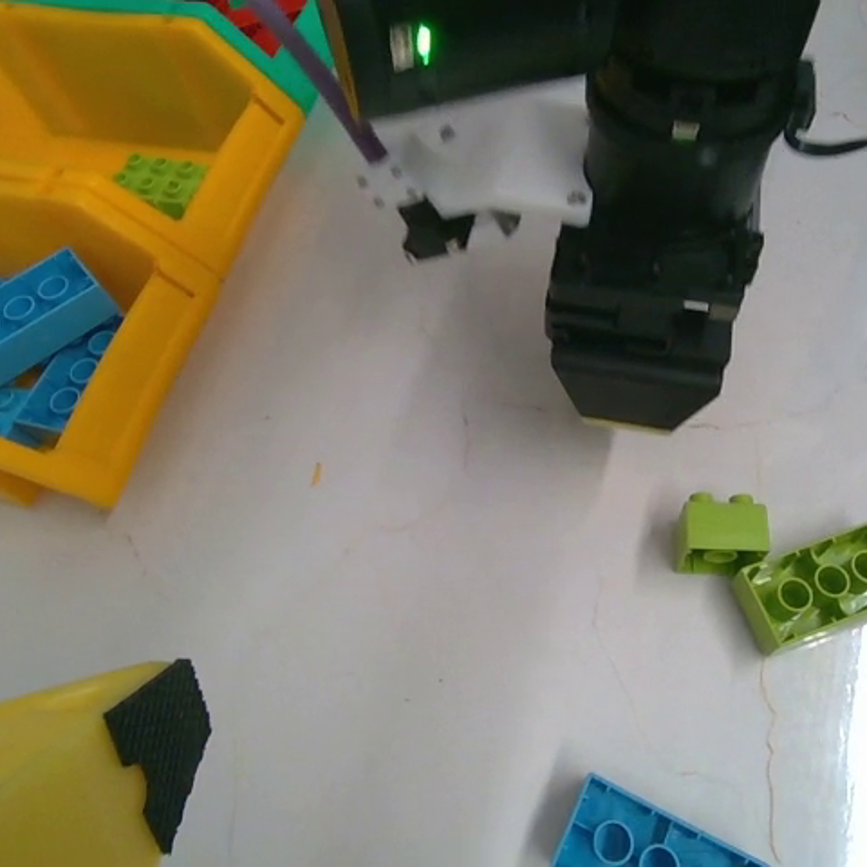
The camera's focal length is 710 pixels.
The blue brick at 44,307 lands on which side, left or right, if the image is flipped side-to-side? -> right
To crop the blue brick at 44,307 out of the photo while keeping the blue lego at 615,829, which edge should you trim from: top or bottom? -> top
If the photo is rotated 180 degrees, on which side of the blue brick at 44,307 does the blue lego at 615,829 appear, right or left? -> left
